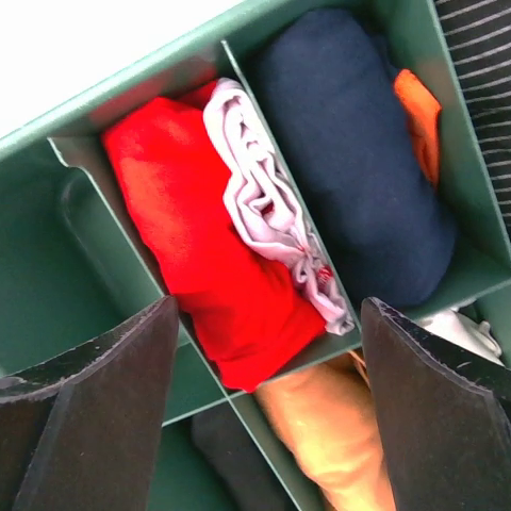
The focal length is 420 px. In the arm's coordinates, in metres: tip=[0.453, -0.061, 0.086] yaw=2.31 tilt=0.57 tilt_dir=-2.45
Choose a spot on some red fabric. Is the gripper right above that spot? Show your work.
Red fabric: at (251, 318)
Where the gripper would land: (268, 301)
Gap right in the picture ≈ -0.006 m
Gap up in the picture ≈ -0.007 m
Picture right, in the arm's axes = (cos(yaw), sin(yaw)) = (cos(2.31), sin(2.31)) = (-0.674, 0.739)
Picture up, in the arm's axes = (-sin(yaw), cos(yaw)) = (-0.739, -0.674)
Move = gap right * picture right + gap up * picture up = -0.006 * (-0.674, 0.739) + (-0.007) * (-0.739, -0.674) = (0.009, 0.000) m
Target = tip + move = (0.453, -0.061) + (0.009, 0.000) = (0.462, -0.061) m
Distance to move = sqrt(0.009^2 + 0.000^2) = 0.009 m
Lined up (within 0.02 m)? 0.009 < 0.02, so yes
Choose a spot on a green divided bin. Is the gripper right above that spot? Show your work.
Green divided bin: at (38, 261)
Where the gripper would land: (268, 301)
Gap right in the picture ≈ -0.098 m
Gap up in the picture ≈ 0.007 m
Picture right, in the arm's axes = (cos(yaw), sin(yaw)) = (cos(2.31), sin(2.31)) = (-0.674, 0.739)
Picture up, in the arm's axes = (-sin(yaw), cos(yaw)) = (-0.739, -0.674)
Move = gap right * picture right + gap up * picture up = -0.098 * (-0.674, 0.739) + 0.007 * (-0.739, -0.674) = (0.061, -0.077) m
Target = tip + move = (0.453, -0.061) + (0.061, -0.077) = (0.514, -0.138) m
Distance to move = sqrt(0.061^2 + (-0.077)^2) = 0.098 m
Lined up (within 0.02 m)? 0.098 >= 0.02, so no
